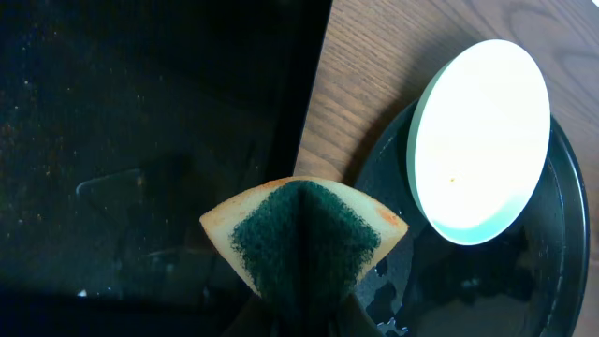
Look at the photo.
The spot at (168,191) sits 201 millimetres from the camera.
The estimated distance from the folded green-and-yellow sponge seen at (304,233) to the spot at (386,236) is 20 millimetres.
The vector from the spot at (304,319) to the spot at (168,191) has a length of 162 millimetres.
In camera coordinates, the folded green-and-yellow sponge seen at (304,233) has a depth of 73 millimetres.
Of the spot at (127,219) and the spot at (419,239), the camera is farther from the spot at (419,239).
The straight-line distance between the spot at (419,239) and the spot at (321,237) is 246 millimetres.
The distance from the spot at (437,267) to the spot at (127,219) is 273 millimetres.
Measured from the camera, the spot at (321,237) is 71 millimetres away.
